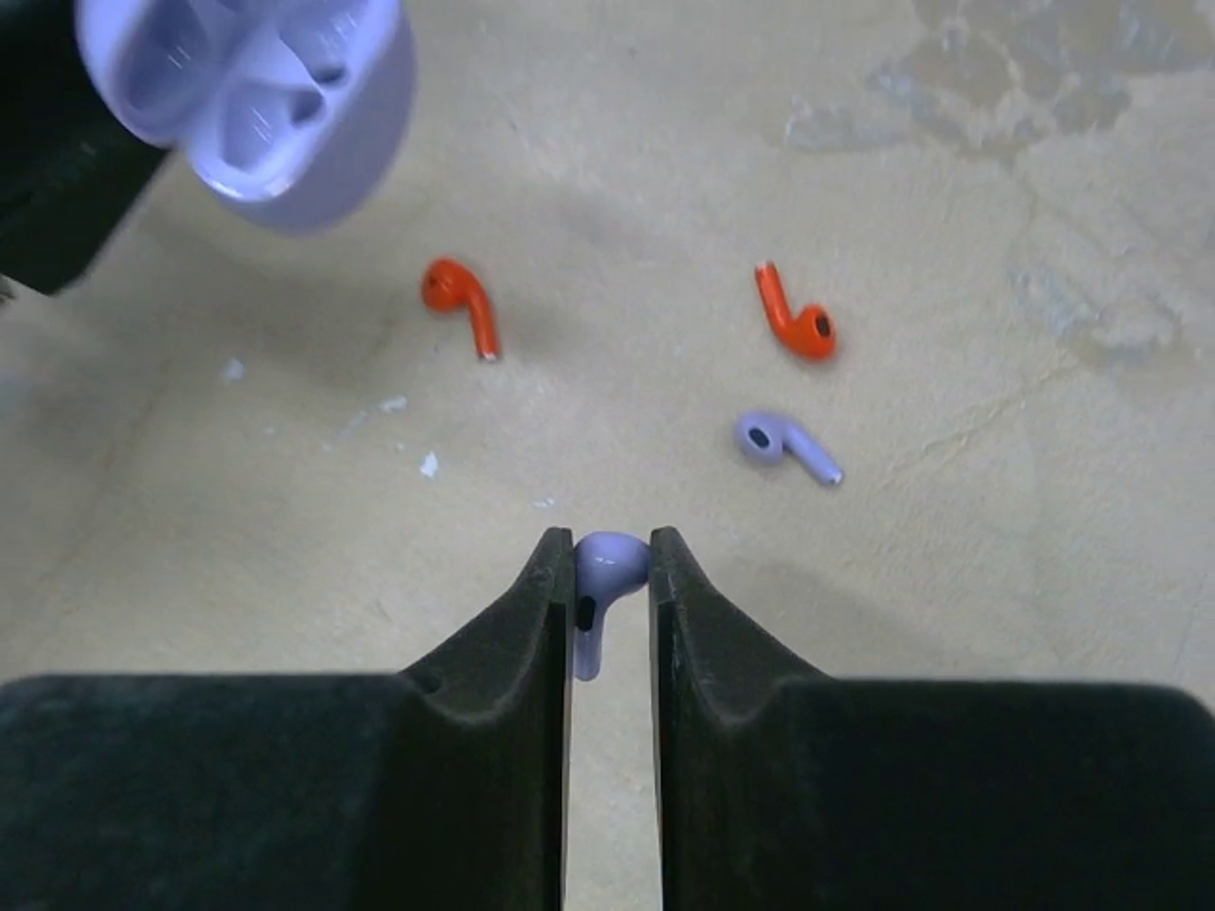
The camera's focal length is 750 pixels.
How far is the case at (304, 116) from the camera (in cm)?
12.4
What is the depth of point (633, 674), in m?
0.218
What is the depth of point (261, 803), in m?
0.031
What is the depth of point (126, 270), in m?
0.239
